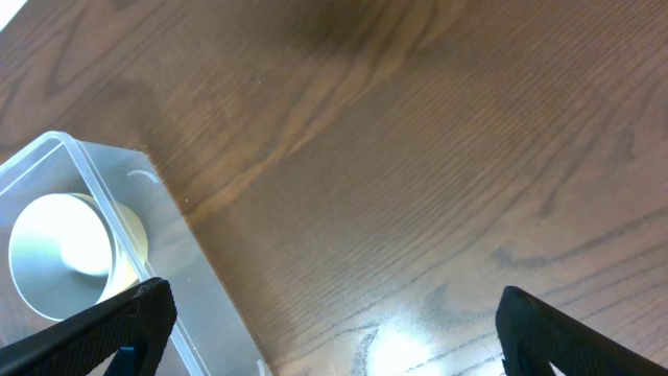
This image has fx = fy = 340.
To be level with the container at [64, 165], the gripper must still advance 22.0 centimeters.
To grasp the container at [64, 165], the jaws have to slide left.
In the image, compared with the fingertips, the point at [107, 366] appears lower.
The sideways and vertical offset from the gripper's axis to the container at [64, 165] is 25.2 centimeters to the left and 4.1 centimeters down.
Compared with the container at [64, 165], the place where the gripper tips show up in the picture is lower.
